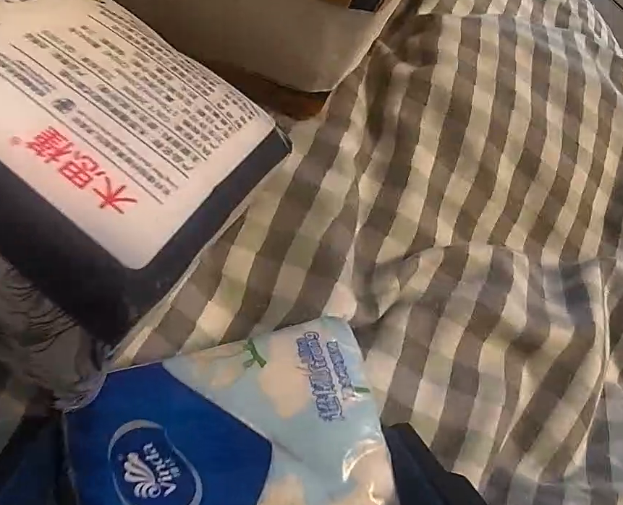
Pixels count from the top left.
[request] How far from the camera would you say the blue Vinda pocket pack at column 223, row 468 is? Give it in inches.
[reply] Approx. 3.1 inches
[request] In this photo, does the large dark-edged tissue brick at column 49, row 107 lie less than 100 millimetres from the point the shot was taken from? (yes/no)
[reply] Yes
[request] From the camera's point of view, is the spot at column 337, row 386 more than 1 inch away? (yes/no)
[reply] Yes
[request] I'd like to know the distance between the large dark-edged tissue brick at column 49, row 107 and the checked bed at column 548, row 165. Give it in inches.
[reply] Approx. 6.4 inches
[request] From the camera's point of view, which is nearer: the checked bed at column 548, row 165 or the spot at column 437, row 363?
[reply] The spot at column 437, row 363
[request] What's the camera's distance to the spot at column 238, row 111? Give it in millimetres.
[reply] Approx. 84 millimetres
